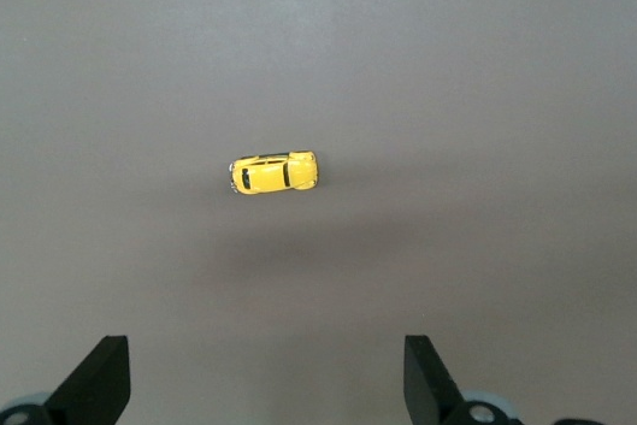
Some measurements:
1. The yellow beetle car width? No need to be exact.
around 2 inches
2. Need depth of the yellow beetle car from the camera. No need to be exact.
around 22 inches
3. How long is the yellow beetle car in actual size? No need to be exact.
around 4 inches
